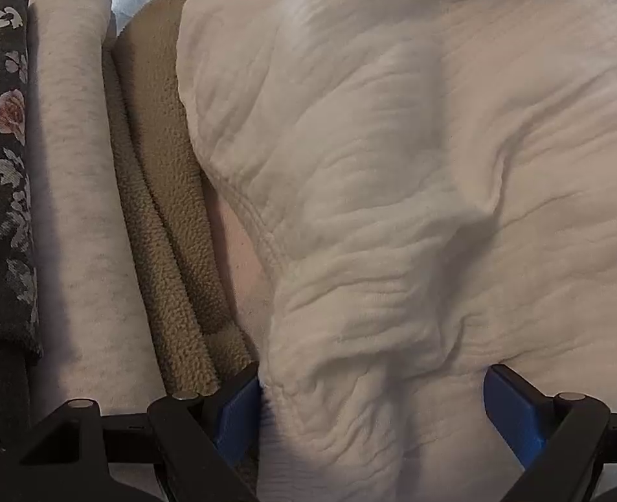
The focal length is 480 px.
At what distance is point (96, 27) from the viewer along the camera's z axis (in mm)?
193

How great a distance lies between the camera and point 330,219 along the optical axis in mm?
129

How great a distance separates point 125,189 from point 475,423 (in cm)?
14.8

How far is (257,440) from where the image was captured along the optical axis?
0.420 ft

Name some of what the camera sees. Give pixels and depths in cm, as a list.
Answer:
- white garment (509, 139): 15.2 cm

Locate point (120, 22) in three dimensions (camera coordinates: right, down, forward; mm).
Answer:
(-138, -159, 296)

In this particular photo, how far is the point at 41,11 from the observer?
0.18 metres

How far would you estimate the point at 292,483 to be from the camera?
0.12 m

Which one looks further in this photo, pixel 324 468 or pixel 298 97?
pixel 298 97

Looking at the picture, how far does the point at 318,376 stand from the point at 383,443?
2.7 cm

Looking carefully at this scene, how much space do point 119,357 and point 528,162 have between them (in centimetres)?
14.3

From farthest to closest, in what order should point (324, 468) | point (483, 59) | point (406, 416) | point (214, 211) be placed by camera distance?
point (214, 211)
point (483, 59)
point (406, 416)
point (324, 468)

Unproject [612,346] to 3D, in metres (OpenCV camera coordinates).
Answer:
(0.090, 0.029, 0.121)

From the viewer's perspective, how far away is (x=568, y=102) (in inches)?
5.72

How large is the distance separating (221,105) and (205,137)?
0.046ft

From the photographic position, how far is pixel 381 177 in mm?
132

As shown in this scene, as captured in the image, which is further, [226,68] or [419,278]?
[226,68]

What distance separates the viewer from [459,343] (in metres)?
0.14
